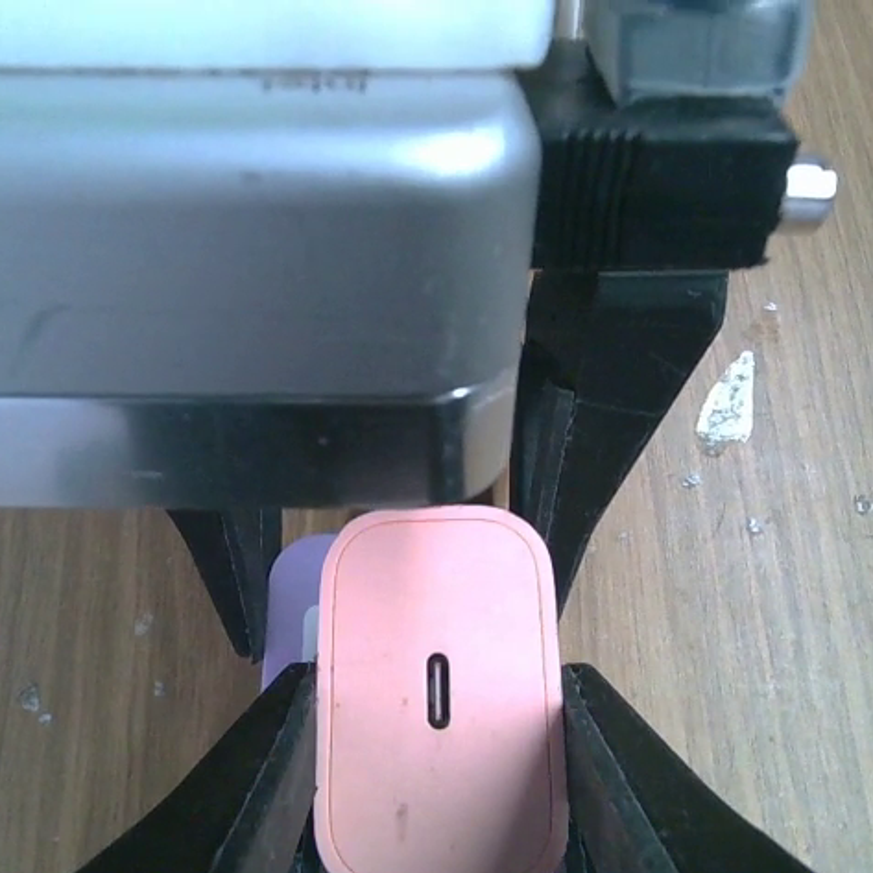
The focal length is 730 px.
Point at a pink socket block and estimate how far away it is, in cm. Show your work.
Location: (443, 792)
Opposite edges: (318, 695), (562, 695)
Size in the image = 562 - 318 = 244 px
Real size ≈ 2.7 cm
Distance from the camera = focal length · real size / size in the image = 730 · 2.7 / 244 = 8.1 cm
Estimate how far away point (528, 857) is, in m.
0.074
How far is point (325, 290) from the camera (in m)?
0.037
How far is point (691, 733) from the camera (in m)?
0.159
